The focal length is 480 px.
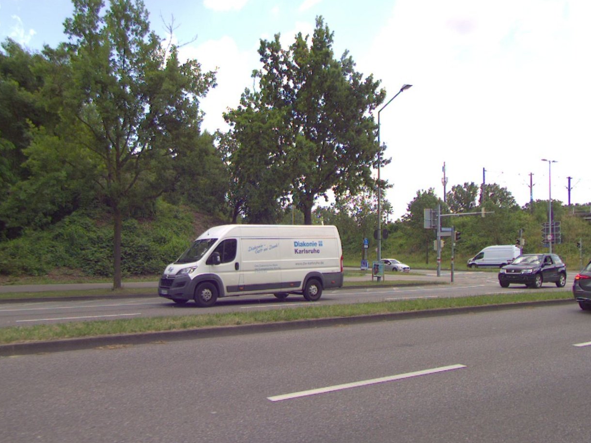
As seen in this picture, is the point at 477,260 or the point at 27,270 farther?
the point at 477,260

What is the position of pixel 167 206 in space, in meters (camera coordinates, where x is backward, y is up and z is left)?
(-34.15, 1.08, 9.40)

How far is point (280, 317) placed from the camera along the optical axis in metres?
8.57

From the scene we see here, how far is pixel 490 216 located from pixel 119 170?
207 feet

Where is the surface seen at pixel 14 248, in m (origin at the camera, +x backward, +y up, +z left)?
(-22.84, -1.30, 14.35)

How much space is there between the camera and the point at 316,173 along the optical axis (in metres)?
24.0

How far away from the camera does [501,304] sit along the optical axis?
12.8 metres

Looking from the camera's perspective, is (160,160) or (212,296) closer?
(212,296)

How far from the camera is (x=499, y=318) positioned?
1041cm

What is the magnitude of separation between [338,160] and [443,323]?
1573 cm

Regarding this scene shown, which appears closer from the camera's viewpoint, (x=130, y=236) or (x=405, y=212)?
(x=130, y=236)

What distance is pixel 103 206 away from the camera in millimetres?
30142

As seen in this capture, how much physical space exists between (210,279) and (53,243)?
14914 mm

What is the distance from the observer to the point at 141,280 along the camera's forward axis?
21849 millimetres

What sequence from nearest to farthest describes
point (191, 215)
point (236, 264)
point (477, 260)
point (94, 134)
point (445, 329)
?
point (445, 329)
point (236, 264)
point (94, 134)
point (191, 215)
point (477, 260)

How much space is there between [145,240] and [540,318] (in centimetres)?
2150

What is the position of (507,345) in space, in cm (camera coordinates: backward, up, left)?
(-747, -180, -314)

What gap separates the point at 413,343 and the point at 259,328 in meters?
2.47

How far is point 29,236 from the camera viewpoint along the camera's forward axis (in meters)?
24.5

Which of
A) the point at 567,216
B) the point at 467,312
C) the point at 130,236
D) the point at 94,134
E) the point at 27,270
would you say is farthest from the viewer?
the point at 567,216

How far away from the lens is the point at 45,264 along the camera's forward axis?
22.6 meters

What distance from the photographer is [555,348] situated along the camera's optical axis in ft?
24.6

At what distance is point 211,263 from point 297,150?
8.07 meters
